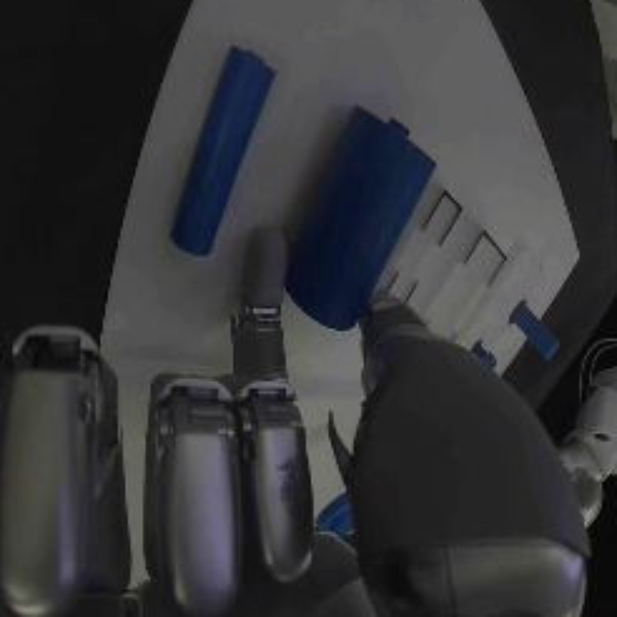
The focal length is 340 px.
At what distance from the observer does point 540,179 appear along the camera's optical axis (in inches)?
7.59

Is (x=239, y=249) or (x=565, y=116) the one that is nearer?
(x=239, y=249)

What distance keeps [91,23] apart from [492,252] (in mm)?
194

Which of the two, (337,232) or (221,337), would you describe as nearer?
(337,232)

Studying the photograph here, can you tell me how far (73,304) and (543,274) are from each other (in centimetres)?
33.6

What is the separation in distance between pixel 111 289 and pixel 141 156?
40 mm

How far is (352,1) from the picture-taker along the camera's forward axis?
9.6 centimetres

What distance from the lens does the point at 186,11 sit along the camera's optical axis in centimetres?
8.1

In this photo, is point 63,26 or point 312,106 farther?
point 312,106

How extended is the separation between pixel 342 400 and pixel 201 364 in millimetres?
85

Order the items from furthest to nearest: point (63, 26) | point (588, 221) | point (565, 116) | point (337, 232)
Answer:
1. point (588, 221)
2. point (565, 116)
3. point (337, 232)
4. point (63, 26)

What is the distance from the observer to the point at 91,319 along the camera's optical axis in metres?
0.112

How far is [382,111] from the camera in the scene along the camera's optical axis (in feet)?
0.401

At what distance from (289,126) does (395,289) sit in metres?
0.081

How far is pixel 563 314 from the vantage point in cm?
36.6

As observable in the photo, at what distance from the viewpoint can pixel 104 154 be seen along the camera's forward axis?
8.9 cm

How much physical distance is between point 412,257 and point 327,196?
6.0 cm

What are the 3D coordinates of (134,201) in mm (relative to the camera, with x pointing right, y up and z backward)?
(-56, 28, -98)

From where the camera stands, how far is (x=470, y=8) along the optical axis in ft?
0.373

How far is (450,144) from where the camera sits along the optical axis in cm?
14.5

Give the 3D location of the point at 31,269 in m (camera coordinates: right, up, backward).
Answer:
(-0.095, 0.012, -0.093)

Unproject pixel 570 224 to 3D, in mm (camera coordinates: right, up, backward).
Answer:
(237, 66, -250)

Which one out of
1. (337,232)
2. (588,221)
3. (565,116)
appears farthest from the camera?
(588,221)
